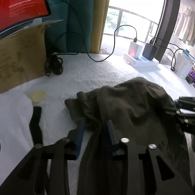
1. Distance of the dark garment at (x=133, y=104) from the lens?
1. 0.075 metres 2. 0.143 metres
2. 0.143 metres
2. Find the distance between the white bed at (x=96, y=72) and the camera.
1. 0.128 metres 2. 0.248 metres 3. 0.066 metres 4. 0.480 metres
2. 0.248 metres
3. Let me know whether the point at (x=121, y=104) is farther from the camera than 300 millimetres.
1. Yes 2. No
2. No
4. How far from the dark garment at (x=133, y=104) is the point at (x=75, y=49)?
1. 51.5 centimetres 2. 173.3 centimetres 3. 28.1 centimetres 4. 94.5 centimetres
3. 28.1 centimetres
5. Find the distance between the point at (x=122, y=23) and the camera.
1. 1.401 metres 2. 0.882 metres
1. 1.401 metres
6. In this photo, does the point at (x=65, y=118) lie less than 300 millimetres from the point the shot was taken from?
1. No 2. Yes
2. Yes
